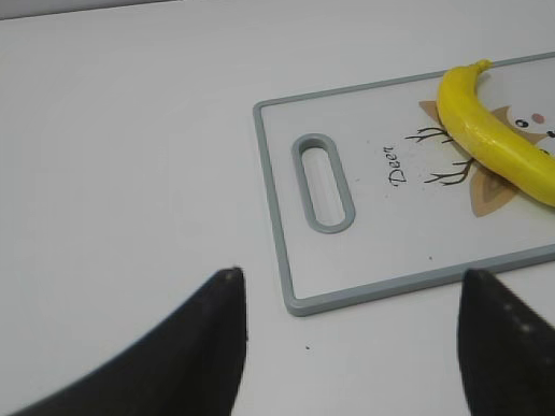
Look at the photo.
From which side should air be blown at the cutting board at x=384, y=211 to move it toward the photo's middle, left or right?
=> right
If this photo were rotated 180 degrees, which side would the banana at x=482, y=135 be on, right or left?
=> left
